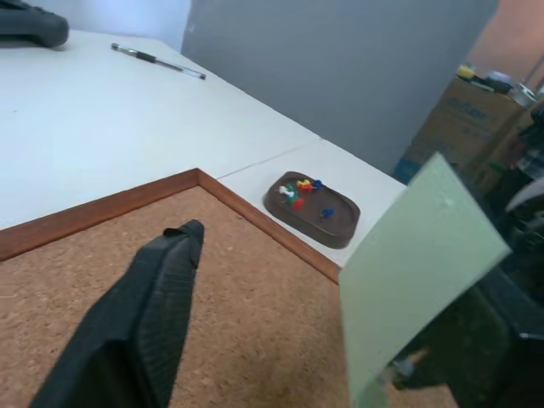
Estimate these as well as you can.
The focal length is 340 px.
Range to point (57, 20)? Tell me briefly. Point (57, 20) sits 42.9 centimetres from the camera.
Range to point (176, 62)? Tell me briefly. Point (176, 62) sits 63.2 centimetres from the camera.
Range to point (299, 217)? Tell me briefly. Point (299, 217) sits 30.7 centimetres from the camera.
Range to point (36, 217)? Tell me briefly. Point (36, 217) sits 20.0 centimetres from the camera.
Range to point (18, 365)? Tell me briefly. Point (18, 365) sits 12.7 centimetres from the camera.
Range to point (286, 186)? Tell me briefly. Point (286, 186) sits 34.6 centimetres from the camera.
